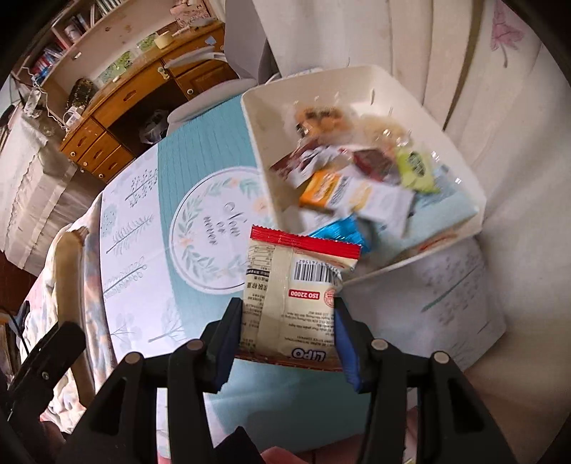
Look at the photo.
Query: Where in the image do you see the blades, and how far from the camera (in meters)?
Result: blades not visible
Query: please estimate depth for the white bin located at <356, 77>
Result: 0.278 metres
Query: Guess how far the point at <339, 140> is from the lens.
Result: 0.301 metres
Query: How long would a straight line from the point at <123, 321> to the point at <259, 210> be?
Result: 0.329 metres
